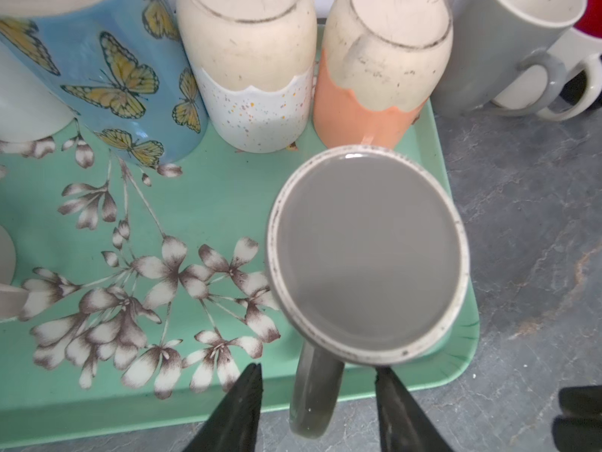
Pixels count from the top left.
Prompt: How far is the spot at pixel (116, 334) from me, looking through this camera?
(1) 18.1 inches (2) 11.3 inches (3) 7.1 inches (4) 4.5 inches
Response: 3

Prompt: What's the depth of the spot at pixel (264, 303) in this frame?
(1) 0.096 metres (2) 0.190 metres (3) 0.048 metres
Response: 2

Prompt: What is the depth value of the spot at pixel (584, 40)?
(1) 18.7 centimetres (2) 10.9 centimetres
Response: 1

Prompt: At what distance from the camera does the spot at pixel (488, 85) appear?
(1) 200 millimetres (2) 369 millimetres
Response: 1

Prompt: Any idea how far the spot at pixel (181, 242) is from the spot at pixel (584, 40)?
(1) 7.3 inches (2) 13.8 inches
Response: 2

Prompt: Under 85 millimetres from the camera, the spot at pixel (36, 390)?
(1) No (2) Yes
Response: 1

